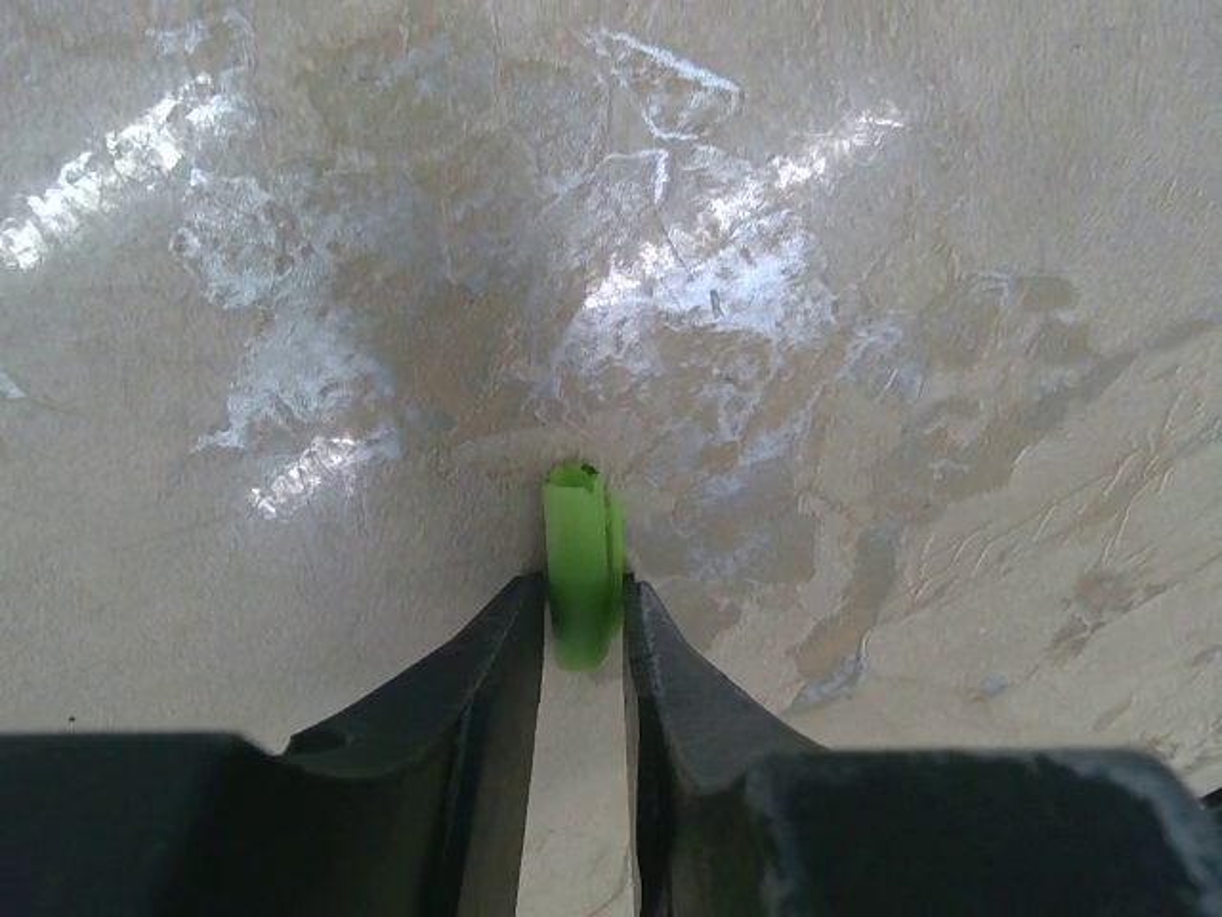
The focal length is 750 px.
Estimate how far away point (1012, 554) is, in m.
0.174
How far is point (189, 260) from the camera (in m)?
0.111
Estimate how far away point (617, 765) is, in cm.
18.0
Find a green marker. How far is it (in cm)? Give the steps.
Pixel: (583, 514)
Endpoints: (548, 568), (622, 565)
Span in pixels = sqrt((622 - 548)**2 + (568 - 565)**2) = 74 px
Physical span ~ 1.4 cm
Depth = focal length * physical span / span in pixels = 750 * 1.4 / 74 = 14.2 cm
